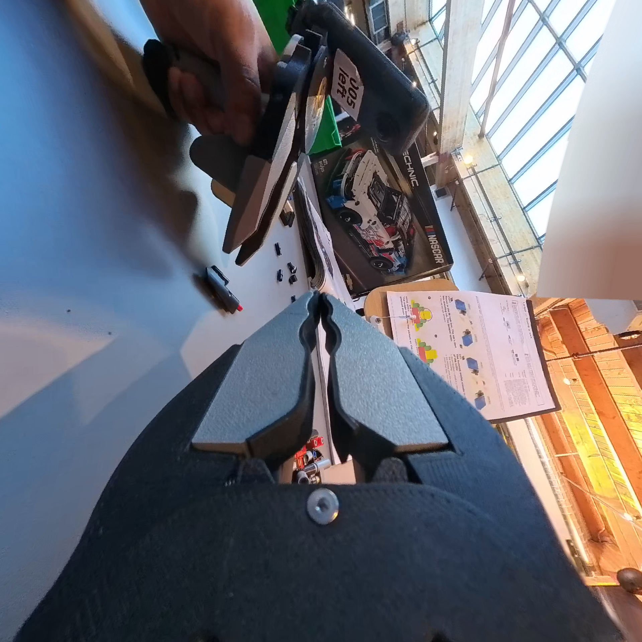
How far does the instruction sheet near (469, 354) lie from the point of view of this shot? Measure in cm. about 58.7 cm
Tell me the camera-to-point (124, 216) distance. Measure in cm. about 14.8 cm
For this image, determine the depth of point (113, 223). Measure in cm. about 14.1 cm
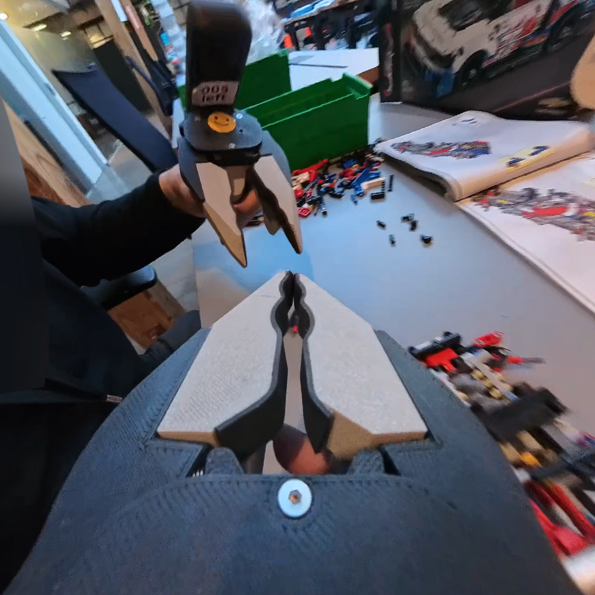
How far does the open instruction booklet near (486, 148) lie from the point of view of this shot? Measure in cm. about 43.4 cm
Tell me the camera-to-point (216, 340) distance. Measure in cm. about 9.0 cm
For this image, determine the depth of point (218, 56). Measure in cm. about 22.0 cm
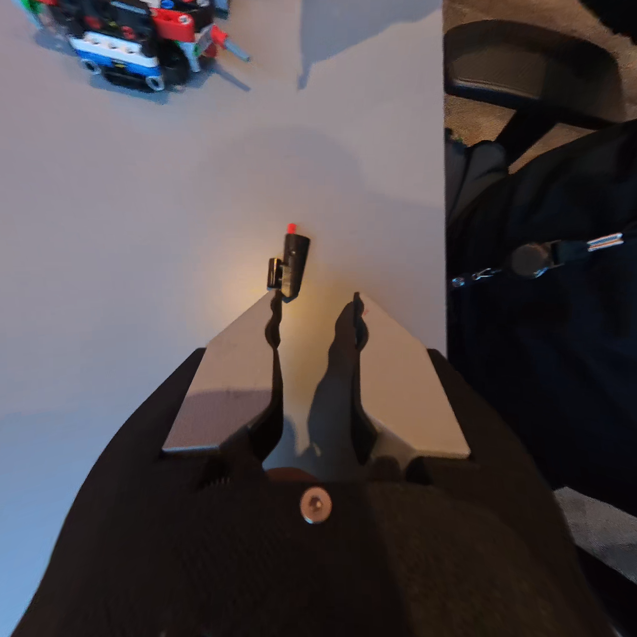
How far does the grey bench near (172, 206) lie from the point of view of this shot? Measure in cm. about 15.0 cm
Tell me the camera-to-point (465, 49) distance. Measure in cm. about 25.9 cm
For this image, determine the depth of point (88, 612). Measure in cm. about 3.8 cm
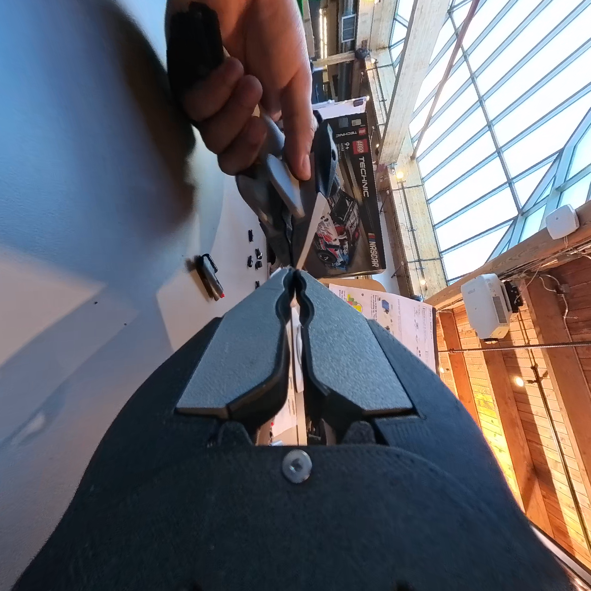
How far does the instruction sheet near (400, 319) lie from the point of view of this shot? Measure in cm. about 68.6 cm
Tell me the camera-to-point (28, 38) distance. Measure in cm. about 8.7 cm
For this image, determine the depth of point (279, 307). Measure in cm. about 10.3 cm
